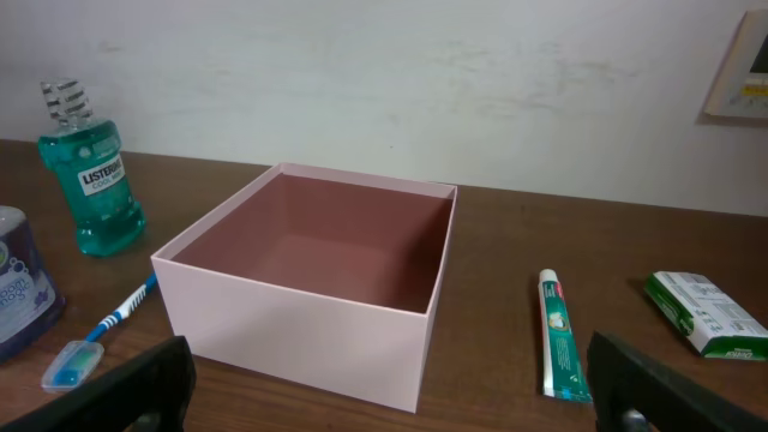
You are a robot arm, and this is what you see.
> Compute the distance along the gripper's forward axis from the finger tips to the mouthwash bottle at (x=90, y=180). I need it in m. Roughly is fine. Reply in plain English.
0.29 meters more.
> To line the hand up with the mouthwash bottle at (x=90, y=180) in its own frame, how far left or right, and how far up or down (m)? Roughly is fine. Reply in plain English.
Shift 0.29 meters left and 0.06 meters down.
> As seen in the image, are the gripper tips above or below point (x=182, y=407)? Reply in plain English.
In the image, the gripper tips are above point (x=182, y=407).
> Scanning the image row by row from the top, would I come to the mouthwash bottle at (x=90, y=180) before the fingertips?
Yes.
